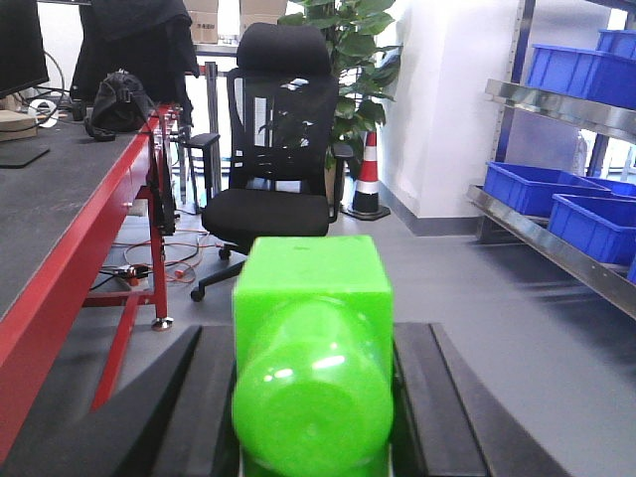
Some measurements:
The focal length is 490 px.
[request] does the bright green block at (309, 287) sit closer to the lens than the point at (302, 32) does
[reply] yes
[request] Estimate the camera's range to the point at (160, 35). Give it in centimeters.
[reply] approximately 229 centimeters
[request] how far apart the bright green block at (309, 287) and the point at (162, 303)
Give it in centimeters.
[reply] approximately 209 centimeters
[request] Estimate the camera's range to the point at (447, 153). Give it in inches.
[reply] approximately 115 inches
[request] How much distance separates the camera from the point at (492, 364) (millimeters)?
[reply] approximately 1938 millimeters
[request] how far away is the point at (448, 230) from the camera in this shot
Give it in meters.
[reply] approximately 3.13 meters
